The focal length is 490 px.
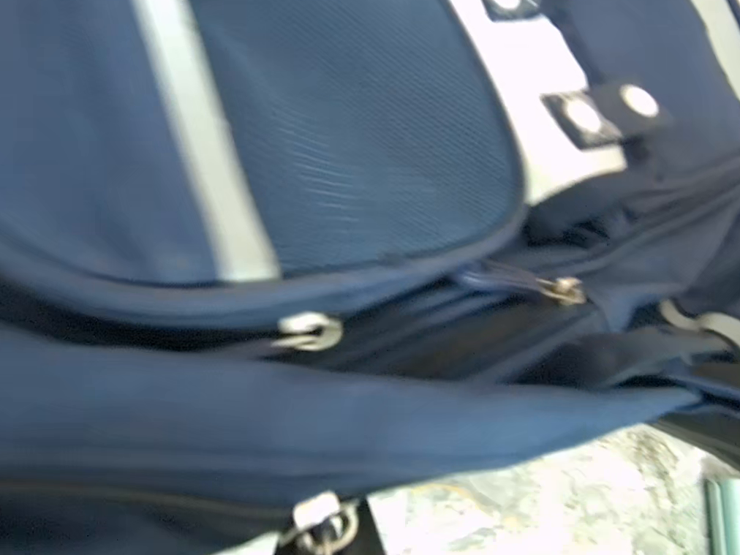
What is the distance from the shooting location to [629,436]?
27.4 centimetres

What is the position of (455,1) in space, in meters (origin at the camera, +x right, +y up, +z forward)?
(0.031, 0.097, 0.182)

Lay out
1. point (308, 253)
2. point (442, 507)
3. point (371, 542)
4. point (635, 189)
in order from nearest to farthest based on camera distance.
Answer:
1. point (371, 542)
2. point (308, 253)
3. point (635, 189)
4. point (442, 507)

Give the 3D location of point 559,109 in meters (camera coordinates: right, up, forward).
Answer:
(0.070, 0.059, 0.188)

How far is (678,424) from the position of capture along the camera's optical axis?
0.498ft

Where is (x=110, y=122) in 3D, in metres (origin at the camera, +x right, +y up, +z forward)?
(-0.050, 0.028, 0.088)

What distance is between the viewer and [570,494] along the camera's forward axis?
24.9 cm

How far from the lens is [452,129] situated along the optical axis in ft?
0.476

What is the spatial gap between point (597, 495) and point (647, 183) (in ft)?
0.479

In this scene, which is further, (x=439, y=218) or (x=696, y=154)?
(x=696, y=154)

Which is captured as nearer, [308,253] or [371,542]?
[371,542]

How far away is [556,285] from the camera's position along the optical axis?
5.99 inches

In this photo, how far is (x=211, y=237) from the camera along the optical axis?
95mm

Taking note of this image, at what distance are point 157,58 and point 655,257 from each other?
0.579ft

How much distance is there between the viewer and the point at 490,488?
0.228m

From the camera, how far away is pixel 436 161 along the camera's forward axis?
0.451 ft

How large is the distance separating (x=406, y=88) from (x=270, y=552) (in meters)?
0.154

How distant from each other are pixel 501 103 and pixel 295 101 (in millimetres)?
76

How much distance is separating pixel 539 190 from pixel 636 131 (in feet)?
0.223

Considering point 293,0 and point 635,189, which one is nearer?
point 293,0

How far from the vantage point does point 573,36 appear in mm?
213

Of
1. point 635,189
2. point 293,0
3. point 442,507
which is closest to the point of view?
point 293,0
